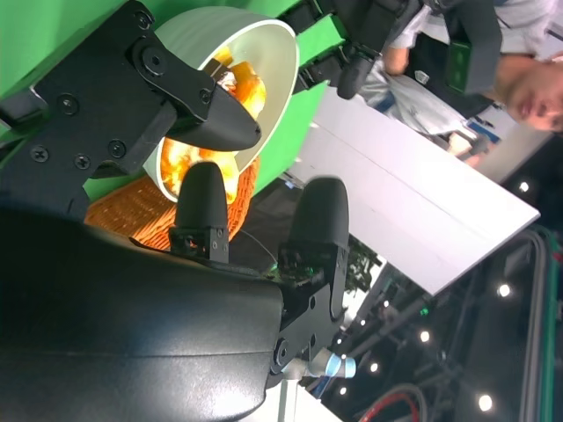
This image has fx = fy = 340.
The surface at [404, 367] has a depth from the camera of 15.8 ft.
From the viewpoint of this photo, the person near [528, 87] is 2.2 ft away.
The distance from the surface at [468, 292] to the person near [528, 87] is 14.6 ft.
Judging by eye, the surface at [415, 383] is 14.3 ft from the camera.
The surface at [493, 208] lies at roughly 7.0 ft from the camera.
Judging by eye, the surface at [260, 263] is 3.8 ft from the camera.
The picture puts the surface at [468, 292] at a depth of 14.7 ft.
